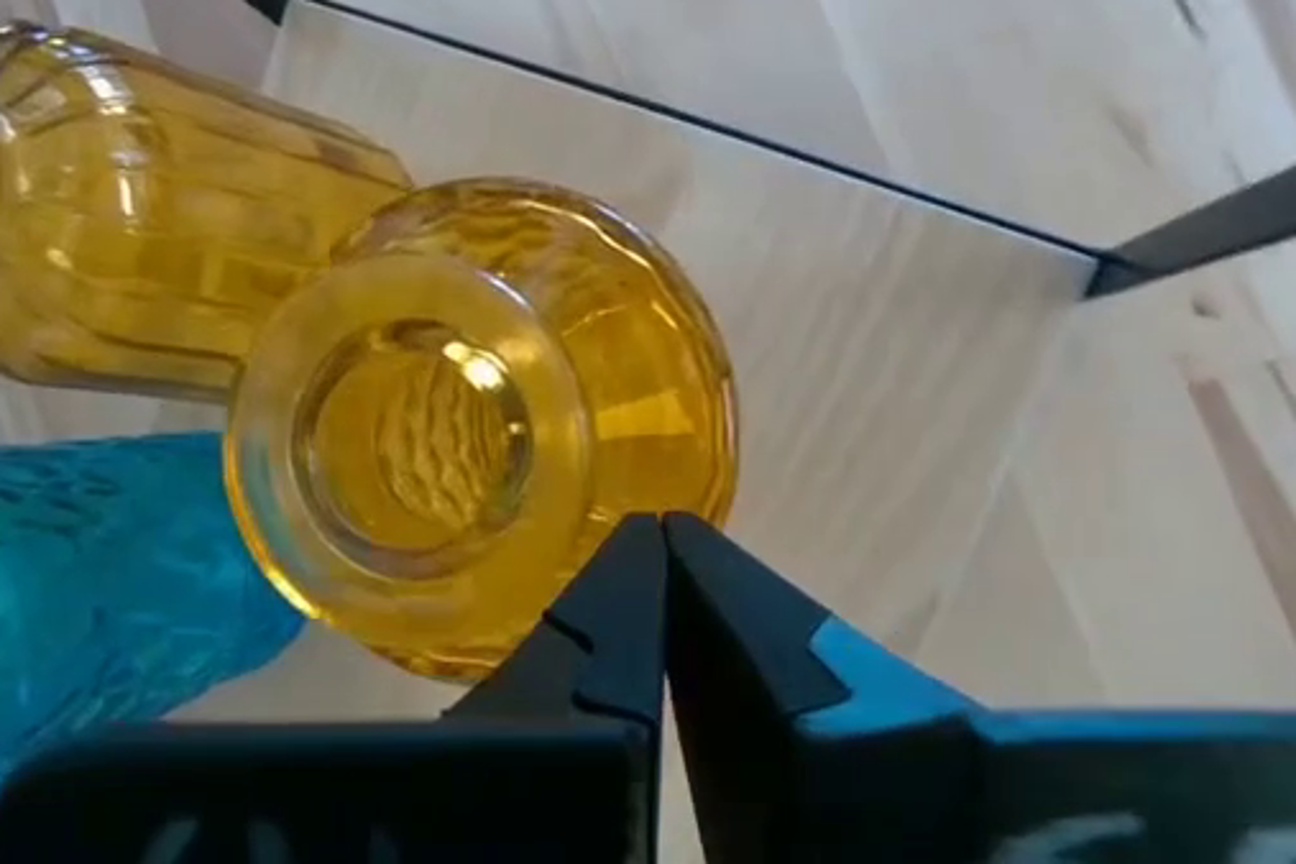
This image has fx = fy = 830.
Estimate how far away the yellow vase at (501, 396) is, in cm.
12.0
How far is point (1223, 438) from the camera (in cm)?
19.9
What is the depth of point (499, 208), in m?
0.12
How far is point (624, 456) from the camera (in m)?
0.11
